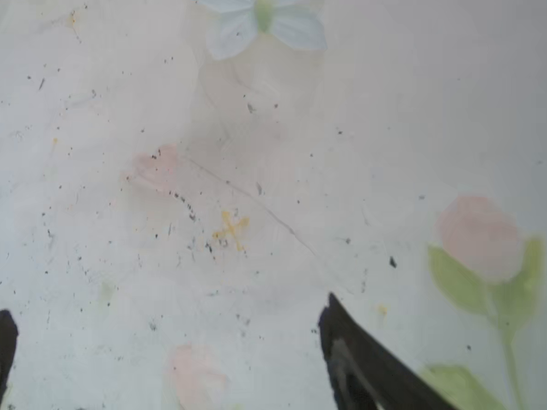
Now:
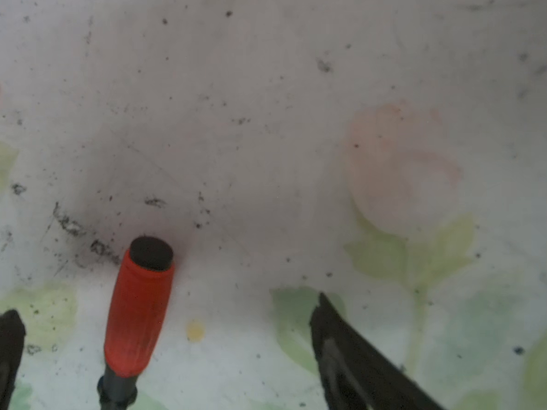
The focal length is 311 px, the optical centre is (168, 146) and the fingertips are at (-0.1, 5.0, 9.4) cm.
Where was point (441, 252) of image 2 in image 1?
out of view
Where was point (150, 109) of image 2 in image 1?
[76, 355]
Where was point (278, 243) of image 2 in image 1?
out of view
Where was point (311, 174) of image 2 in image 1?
[156, 387]
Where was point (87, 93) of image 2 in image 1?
[47, 349]
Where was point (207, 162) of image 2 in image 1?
[105, 384]
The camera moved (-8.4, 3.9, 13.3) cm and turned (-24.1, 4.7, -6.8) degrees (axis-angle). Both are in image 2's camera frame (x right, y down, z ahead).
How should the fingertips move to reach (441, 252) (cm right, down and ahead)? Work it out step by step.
Same point in image 1: out of view, so can't triangulate
Estimated depth ≈ 10.2 cm
Right of the camera ≈ 9.0 cm
Down from the camera ≈ 3.2 cm
From the fingertips = (right, down, depth) - fingertips = (9.0, 3.2, 10.2) - (-0.1, 5.0, 9.4) = (9.1, -1.8, 0.8) cm
Would the fingertips close on that exact spot? no
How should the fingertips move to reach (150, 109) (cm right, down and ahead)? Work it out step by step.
Same point in image 1: (76, 355)
Lens distortion: small
Without the rotation = (76, 355) rotated by (24.1, -4.7, 6.8) degrees = (50, 192)
Parallax in x = 50 - 150 = -100 px
Pixels from centre = 50 - 168 = -118 px
Depth = (focal length × move right - pixels from centre × move ahead) / parallax = (311 × (-8.4) - (-118) × 13.3) / (-100) = (-2612.4 - (-1569.4)) / (-100) = -1043 / (-100) = 10.4 cm
Right of the camera = (x - centre x) × depth / focal length = (150 - 168) × 10.4 / 311 = -0.6 cm
Down from the camera = (y - centre y) × depth / focal length = (109 - 146) × 10.4 / 311 = -1.2 cm
From the fingertips = (right, down, depth) - fingertips = (-0.6, -1.2, 10.4) - (-0.1, 5.0, 9.4) = (-0.5, -6.2, 1.0) cm
Would the fingertips close on that exact spot? no
